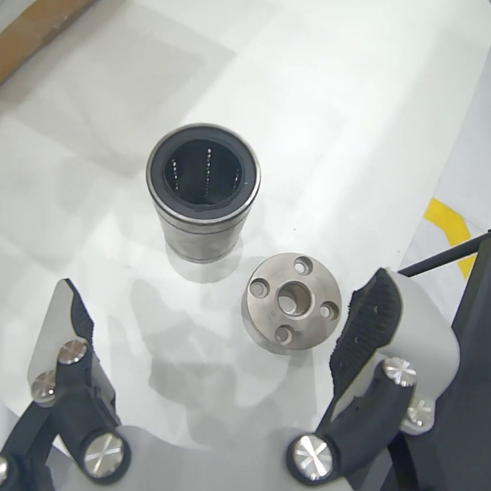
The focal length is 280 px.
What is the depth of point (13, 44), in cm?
19.6
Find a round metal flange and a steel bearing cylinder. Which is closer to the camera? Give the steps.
Round metal flange: at (290, 296), depth: about 17.9 cm
Steel bearing cylinder: at (203, 176), depth: about 15.3 cm
Compare the depths: 15.3 < 17.9
Closer to the camera: steel bearing cylinder
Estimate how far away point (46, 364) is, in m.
0.085
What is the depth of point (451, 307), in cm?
86.2
